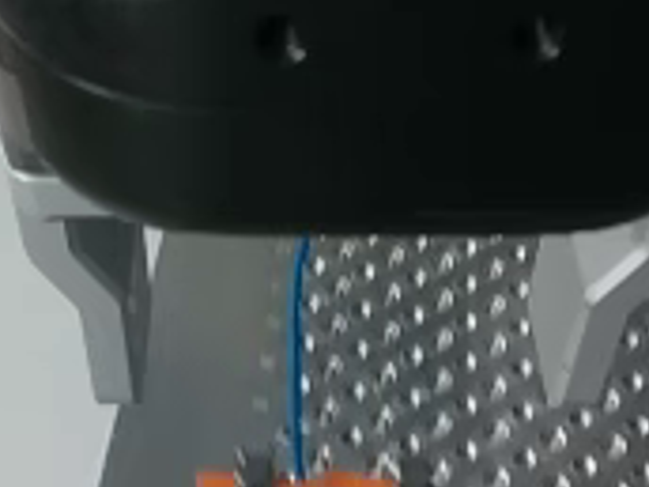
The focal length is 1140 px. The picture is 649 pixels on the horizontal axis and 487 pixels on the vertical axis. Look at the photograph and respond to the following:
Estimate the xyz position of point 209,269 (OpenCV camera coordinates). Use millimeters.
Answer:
(-45, 10, 447)

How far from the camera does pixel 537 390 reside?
0.415m

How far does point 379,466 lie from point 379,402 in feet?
0.093

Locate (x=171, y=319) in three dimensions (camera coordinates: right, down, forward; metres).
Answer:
(-0.057, 0.028, 0.427)

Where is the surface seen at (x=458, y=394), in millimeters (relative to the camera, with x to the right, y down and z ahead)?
(48, 54, 411)

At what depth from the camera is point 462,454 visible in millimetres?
397

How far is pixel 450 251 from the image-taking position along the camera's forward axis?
1.522 ft

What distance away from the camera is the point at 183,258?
1.478 feet

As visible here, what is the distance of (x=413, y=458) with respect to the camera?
1.279 ft

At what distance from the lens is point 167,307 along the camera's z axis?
43.1 cm

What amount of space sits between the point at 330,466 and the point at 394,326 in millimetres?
70

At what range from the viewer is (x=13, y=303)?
0.466 metres

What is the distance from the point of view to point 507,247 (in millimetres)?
467

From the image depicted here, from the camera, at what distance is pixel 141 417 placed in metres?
0.393
